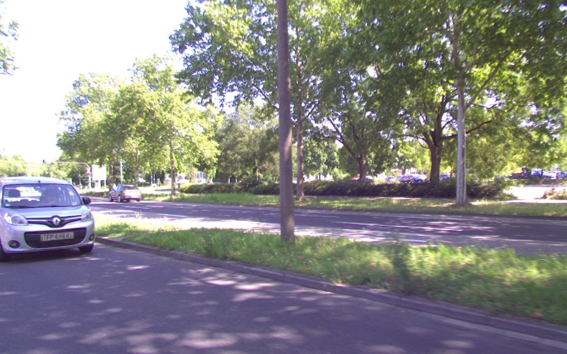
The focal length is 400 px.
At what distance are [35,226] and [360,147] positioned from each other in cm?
2672

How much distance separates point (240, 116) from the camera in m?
47.7

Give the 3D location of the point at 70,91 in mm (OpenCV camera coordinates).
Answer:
(-30697, -12073, 60638)

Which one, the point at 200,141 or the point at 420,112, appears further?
the point at 200,141

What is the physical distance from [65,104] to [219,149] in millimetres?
31556

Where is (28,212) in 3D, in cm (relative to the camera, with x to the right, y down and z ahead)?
(-565, 77, 937)

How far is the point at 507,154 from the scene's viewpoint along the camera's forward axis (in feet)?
93.0

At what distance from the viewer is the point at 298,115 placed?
27731 mm

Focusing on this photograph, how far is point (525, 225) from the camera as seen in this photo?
1074 cm

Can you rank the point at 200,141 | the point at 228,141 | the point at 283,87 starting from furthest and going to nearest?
the point at 228,141
the point at 200,141
the point at 283,87

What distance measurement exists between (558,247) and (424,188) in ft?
70.9

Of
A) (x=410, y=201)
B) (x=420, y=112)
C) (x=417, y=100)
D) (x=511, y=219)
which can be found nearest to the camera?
(x=511, y=219)

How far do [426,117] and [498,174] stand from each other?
6827mm

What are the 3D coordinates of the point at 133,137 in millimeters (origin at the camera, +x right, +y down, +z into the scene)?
(-17802, -4562, 49167)

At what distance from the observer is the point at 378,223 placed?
12.4 metres

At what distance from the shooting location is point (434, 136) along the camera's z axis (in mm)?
30812

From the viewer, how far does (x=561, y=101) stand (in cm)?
1797

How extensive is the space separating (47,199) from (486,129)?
28134 mm

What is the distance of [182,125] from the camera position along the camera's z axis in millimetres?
37947

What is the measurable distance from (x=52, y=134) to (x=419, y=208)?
197 ft

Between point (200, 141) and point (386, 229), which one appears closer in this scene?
point (386, 229)

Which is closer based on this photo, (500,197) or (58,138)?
(500,197)

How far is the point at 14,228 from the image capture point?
9.16 m
